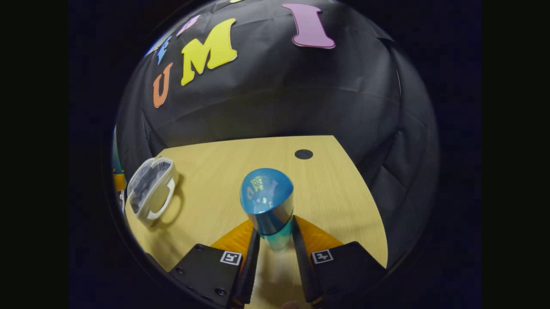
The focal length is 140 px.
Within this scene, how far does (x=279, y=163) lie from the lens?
39.9cm

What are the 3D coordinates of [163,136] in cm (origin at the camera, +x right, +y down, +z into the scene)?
(-80.3, -17.0, 69.9)

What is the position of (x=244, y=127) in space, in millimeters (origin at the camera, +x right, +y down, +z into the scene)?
(-136, -148, 565)

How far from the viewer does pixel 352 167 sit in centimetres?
33.1

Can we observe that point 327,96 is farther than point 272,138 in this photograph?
No

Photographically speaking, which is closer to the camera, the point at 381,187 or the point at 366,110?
the point at 366,110

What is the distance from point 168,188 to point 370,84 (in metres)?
0.835

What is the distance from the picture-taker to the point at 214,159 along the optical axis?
0.470m

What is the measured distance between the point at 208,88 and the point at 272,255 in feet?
2.187

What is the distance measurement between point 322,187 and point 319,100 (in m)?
0.368

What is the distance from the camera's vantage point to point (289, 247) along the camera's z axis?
6.75 inches

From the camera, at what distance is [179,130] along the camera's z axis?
25.12 inches

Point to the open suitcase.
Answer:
(151,191)

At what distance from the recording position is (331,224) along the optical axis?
0.201 meters

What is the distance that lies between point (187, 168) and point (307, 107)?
0.530 metres

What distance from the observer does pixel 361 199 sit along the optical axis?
23.3 cm

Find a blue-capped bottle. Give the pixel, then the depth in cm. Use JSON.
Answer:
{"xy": [267, 201], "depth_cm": 7.7}

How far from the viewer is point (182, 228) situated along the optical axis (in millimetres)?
211

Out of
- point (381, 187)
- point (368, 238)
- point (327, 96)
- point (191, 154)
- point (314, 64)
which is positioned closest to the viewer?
point (368, 238)
